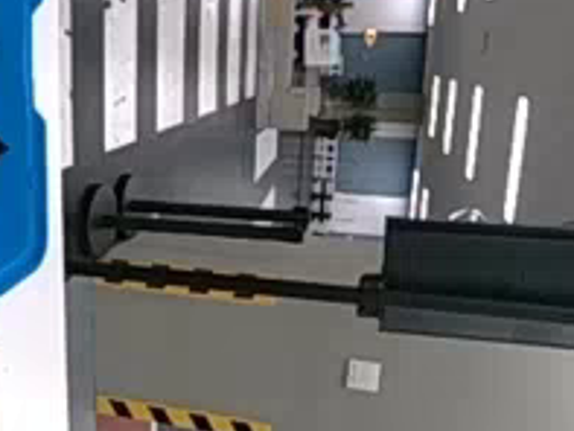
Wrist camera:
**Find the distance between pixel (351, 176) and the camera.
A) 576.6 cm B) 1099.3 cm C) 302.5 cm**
B

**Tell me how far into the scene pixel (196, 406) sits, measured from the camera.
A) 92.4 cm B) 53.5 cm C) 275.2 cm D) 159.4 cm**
C

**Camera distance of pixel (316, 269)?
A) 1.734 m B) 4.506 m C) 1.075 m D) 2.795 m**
D

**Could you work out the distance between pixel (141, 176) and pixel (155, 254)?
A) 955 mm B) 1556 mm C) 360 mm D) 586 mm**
D

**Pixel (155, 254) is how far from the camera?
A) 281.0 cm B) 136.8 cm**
A

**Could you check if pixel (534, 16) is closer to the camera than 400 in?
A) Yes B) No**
A

